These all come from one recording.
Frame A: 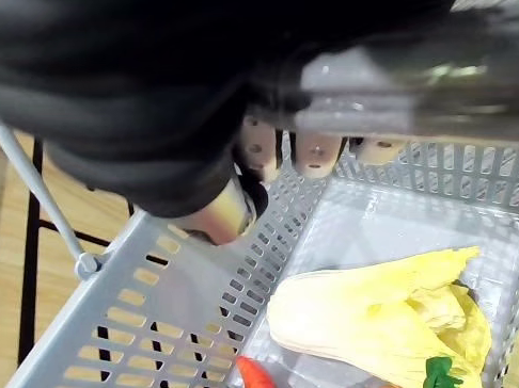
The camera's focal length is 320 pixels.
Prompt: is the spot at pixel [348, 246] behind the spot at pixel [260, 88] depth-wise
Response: Yes

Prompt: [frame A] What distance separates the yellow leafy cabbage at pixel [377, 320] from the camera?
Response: ~24.7cm

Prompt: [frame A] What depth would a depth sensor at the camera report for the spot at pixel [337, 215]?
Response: ~34.2cm

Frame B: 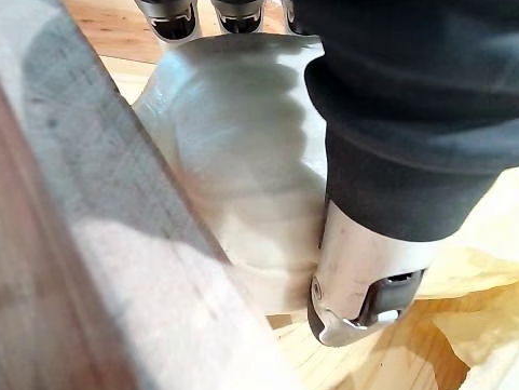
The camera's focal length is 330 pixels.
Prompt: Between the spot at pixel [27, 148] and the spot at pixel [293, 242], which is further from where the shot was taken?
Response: The spot at pixel [293, 242]

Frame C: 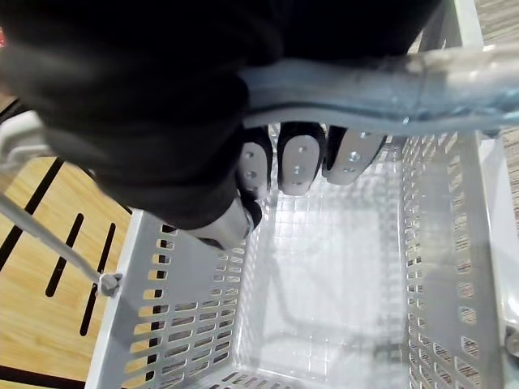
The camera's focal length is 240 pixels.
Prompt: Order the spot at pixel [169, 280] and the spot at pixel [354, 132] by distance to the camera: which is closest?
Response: The spot at pixel [354, 132]

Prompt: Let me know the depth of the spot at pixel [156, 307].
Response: ~22.2cm

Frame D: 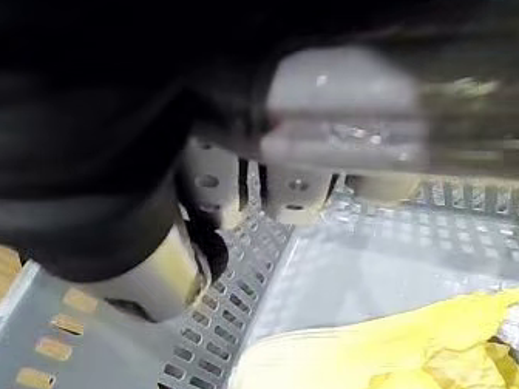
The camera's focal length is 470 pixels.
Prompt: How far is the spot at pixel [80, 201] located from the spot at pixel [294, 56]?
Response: ~3.5cm

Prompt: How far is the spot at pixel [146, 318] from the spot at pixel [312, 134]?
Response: ~6.2cm

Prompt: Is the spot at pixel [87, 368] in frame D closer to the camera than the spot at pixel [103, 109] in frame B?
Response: No

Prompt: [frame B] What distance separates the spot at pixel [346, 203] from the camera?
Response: ~6.5cm

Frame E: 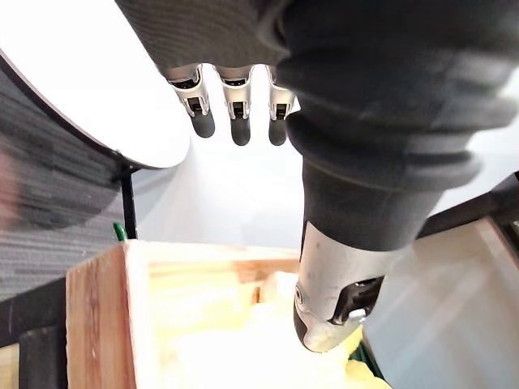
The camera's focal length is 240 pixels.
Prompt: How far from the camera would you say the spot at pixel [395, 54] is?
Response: ~4.7cm

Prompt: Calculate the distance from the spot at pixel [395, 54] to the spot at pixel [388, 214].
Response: ~4.2cm

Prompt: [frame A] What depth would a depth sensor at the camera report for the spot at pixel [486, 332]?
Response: ~23.9cm

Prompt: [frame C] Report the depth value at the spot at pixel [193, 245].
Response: ~26.3cm

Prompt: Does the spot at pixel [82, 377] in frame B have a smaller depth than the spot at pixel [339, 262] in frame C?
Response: Yes

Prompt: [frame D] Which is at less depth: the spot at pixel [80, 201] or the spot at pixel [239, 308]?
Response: The spot at pixel [80, 201]

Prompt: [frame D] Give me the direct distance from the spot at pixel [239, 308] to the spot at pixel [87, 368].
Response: ~14.2cm

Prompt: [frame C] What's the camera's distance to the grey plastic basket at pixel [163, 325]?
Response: ~23.4cm

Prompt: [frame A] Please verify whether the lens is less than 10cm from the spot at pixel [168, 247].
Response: No

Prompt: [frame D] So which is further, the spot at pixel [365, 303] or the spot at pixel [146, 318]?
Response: The spot at pixel [365, 303]

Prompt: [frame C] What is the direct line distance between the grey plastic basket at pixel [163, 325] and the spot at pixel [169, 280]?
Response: ~4.3cm

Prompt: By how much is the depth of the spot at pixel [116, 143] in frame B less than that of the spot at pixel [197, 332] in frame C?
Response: 20.9cm

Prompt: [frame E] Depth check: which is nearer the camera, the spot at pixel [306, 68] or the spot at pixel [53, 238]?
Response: The spot at pixel [306, 68]

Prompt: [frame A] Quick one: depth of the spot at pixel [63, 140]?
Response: ~6.0cm

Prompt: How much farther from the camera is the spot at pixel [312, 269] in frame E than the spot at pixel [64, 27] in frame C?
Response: 6.3cm

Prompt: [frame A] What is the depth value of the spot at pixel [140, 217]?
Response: ~20.7cm

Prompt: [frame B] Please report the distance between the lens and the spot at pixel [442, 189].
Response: ~5.8cm

